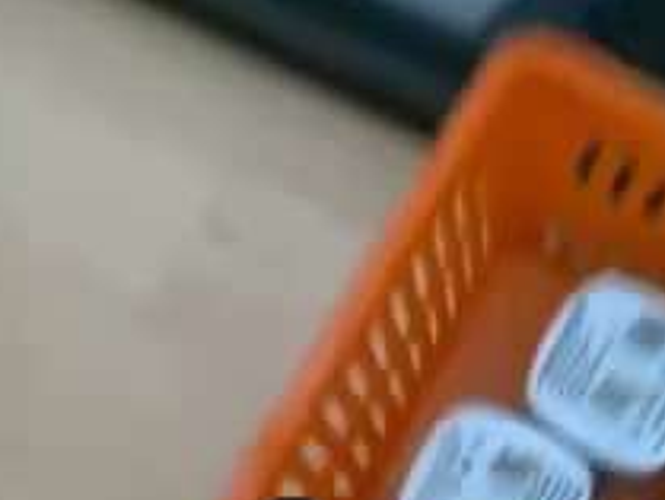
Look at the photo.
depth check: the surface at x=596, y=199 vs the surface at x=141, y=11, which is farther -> Looks like the surface at x=141, y=11.
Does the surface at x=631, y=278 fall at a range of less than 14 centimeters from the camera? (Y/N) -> N
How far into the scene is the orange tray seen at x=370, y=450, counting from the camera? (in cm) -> Maybe 18.8 centimeters.
